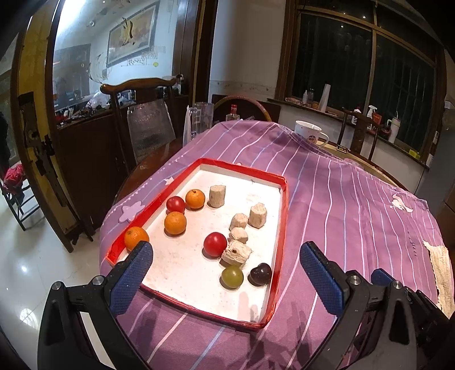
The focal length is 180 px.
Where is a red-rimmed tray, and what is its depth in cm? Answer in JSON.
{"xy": [185, 279], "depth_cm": 19.3}
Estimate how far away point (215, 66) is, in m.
1.638
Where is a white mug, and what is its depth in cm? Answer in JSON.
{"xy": [310, 131], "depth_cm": 53.9}
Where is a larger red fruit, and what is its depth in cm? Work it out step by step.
Pixel: (215, 243)
Opposite edges: (208, 254), (221, 233)
Apparent size = √((221 - 208)² + (254 - 233)²) = 25 px
Actual size ≈ 3.2 cm
Depth = focal length · actual size / apparent size = 180 · 3.2 / 25 = 23.0 cm
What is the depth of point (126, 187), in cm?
38.2
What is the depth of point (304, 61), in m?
1.268
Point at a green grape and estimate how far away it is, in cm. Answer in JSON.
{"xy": [231, 275], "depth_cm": 18.4}
